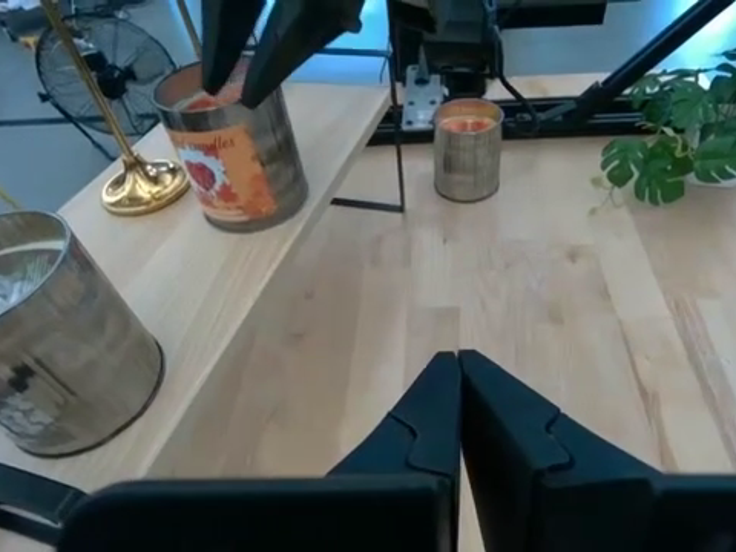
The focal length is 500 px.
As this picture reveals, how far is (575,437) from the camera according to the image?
0.06m

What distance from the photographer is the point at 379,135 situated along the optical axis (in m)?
0.68

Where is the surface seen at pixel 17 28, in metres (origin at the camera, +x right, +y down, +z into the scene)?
(-2.568, -1.823, 3.847)

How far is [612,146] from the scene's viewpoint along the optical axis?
1.691 ft

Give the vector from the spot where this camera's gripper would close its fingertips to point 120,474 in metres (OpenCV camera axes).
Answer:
(-0.133, 0.072, 0.128)

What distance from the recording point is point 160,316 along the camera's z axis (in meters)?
0.30

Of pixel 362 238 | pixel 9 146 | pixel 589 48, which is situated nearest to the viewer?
pixel 362 238

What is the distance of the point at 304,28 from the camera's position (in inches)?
10.36

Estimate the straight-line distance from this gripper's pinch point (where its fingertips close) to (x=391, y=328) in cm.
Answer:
35.4

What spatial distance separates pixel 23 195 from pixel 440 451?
2839 mm

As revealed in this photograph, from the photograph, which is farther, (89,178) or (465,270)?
(89,178)

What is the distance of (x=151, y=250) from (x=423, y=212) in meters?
0.31

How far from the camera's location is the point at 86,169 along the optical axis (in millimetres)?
2483

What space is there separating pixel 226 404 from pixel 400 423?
39.1 centimetres

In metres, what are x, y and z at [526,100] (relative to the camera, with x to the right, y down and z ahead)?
(0.222, -0.246, 0.679)

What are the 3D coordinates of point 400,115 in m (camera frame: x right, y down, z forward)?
(0.047, -0.225, 0.696)

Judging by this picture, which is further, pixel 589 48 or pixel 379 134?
pixel 589 48

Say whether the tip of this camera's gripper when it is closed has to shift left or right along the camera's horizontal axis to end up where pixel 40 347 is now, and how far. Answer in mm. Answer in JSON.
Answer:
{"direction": "left", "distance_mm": 148}

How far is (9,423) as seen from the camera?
0.23 metres

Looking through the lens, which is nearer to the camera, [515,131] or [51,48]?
[515,131]

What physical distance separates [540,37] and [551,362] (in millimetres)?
706

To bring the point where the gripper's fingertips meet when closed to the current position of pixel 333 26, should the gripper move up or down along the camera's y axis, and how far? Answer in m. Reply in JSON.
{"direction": "up", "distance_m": 0.155}

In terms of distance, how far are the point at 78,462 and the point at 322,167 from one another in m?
0.25

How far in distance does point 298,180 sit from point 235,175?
47mm

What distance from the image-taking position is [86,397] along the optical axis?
0.758 feet

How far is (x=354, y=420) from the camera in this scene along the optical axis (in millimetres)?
401

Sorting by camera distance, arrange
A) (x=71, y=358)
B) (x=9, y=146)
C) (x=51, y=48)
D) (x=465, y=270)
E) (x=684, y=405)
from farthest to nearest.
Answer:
(x=9, y=146) → (x=51, y=48) → (x=465, y=270) → (x=684, y=405) → (x=71, y=358)
